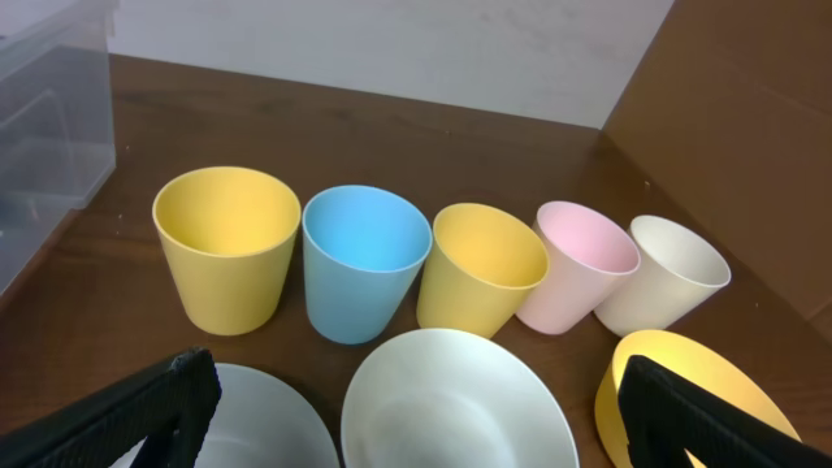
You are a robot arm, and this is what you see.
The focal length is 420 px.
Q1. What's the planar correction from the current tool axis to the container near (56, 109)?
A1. left 21.4 centimeters, up 3.4 centimeters

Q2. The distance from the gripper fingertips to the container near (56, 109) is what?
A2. approx. 28.4 centimeters

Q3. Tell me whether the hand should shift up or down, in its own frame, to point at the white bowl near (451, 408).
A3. down

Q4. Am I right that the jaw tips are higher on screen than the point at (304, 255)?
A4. no

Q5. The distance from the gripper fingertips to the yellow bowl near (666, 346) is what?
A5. approx. 26.6 centimeters

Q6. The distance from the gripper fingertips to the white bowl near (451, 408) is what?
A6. approx. 17.7 centimeters

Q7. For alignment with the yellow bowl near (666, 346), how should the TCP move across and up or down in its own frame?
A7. right 17.4 centimeters, down 12.1 centimeters

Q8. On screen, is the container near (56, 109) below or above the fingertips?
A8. above

